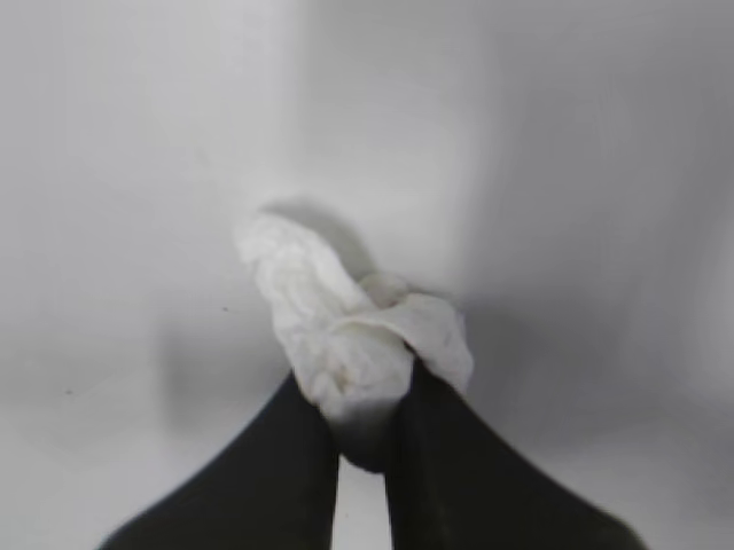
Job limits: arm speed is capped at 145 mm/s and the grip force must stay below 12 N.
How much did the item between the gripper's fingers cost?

Can't tell from the photo

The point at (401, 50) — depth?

10.5 centimeters

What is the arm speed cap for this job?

145 mm/s

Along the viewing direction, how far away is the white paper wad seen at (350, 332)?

10.7 centimeters

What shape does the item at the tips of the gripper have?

It is an irregular, crumpled shape with one part sticking out toward the upper left.

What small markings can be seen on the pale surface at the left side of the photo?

A few tiny dark specks

